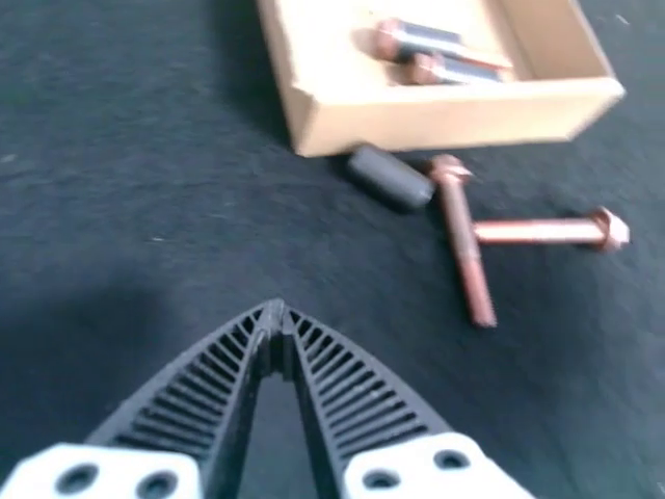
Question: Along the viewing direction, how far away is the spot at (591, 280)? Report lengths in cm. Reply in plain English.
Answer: The spot at (591, 280) lies at roughly 21.7 cm from the camera.

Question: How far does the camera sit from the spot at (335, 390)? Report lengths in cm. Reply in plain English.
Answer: From where the picture was taken, the spot at (335, 390) is about 9.5 cm away.

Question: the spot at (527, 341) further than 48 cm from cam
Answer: no

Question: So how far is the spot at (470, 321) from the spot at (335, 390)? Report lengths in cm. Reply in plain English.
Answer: The straight-line distance between the spot at (470, 321) and the spot at (335, 390) is 11.9 cm.

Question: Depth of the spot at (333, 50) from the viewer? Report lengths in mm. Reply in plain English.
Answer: The spot at (333, 50) has a depth from the camera of 245 mm.

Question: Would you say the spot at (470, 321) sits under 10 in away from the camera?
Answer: yes

